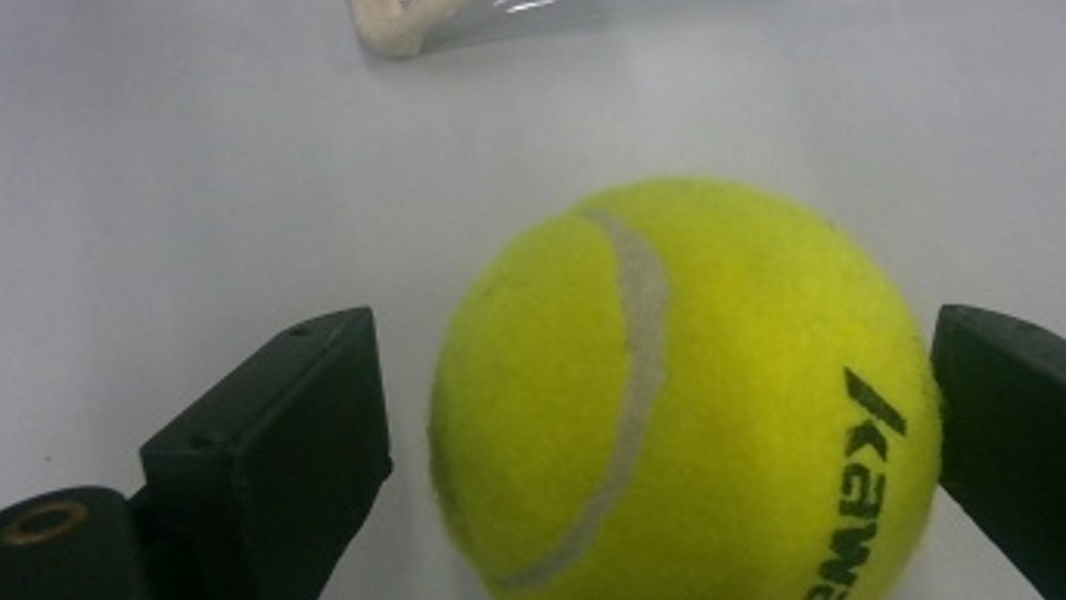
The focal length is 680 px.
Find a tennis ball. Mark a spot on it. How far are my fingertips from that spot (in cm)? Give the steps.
Where the fingertips would meet: at (658, 396), depth ≈ 11.2 cm
Tennis ball: at (685, 402), depth ≈ 6.5 cm
Ahead = object depth - fingertip depth = 6.5 - 11.2 = -4.7 cm
Right of the fingertips ≈ -0.1 cm
Down from the fingertips ≈ -0.2 cm
Total distance = sqrt(ahead^2 + right^2 + down^2) = sqrt((-4.7)^2 + (-0.1)^2 + (-0.2)^2) = 4.7 cm
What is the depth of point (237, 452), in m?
0.07
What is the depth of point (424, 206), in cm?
13.6
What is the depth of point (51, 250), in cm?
13.8
